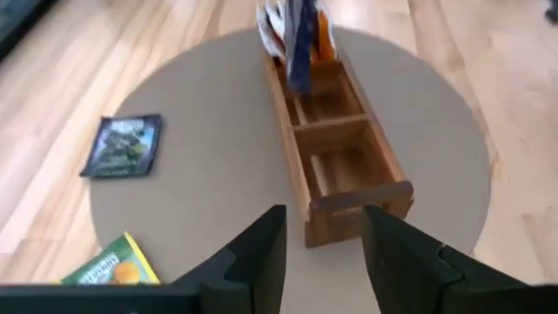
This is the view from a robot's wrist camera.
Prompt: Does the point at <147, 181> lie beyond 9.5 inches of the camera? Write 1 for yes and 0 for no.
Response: 1

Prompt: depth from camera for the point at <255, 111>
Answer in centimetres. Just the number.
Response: 35

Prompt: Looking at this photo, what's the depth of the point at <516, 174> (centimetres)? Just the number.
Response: 28

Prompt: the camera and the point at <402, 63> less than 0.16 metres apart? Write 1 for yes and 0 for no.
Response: 0

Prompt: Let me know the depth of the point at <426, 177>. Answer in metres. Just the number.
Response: 0.29

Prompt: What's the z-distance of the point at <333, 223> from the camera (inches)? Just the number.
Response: 9

